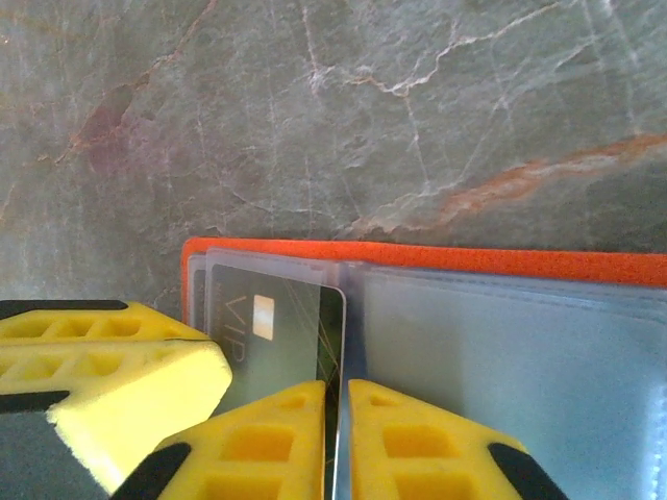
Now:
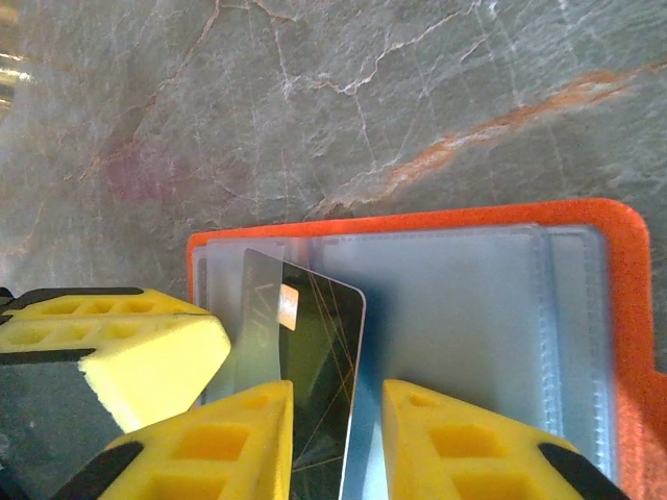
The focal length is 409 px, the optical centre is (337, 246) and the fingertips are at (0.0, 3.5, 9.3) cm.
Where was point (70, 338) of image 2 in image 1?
[37, 374]
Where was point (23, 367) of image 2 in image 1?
out of view
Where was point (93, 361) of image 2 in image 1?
[66, 410]
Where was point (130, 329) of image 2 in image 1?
[113, 362]
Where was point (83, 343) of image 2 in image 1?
[54, 382]
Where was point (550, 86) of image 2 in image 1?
out of view
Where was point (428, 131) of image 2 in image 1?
[504, 153]
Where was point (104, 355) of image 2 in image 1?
[80, 401]
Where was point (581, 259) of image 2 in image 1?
out of view
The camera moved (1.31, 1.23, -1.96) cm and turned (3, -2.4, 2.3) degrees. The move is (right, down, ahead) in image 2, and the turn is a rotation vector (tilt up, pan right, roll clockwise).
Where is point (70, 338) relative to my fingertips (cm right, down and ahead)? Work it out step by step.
In image 1: (37, 374)
Lens distortion: small
Corrected for the turn = (37, 374) rotated by (-3, 2.4, -2.3) degrees = (63, 405)
Shift in y = 405 - 338 = 67 px
Pixels from centre = 405 - 246 = 159 px
Depth = (focal length * move down - pixels from centre * move ahead) / shift = (409 * 1.23 - 159 * (-1.96)) / 67 = (503.07 - (-311.64)) / 67 = 814.71 / 67 = 12.2 cm
Right of the camera = (x - centre x) * depth / focal length = (70 - 337) * 12.2 / 409 = -8.0 cm
Down from the camera = (y - centre y) * depth / focal length = (338 - 246) * 12.2 / 409 = 2.7 cm
Offset = (right, down, depth) - fingertips = (-8.0, 2.7, 12.2) - (0.0, 3.5, 9.3) = (-8.0, -0.8, 2.9) cm
Between the fingers? no
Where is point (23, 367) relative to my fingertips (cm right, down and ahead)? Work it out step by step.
In image 1: out of view, so can't triangulate
Depth by eye ~ 10.0 cm
Right of the camera = (x - centre x) * depth / focal length = (23 - 337) * 10.0 / 409 = -7.7 cm
Down from the camera = (y - centre y) * depth / focal length = (367 - 246) * 10.0 / 409 = 3.0 cm
Offset = (right, down, depth) - fingertips = (-7.7, 3.0, 10.0) - (0.0, 3.5, 9.3) = (-7.7, -0.5, 0.7) cm
Between the fingers? no
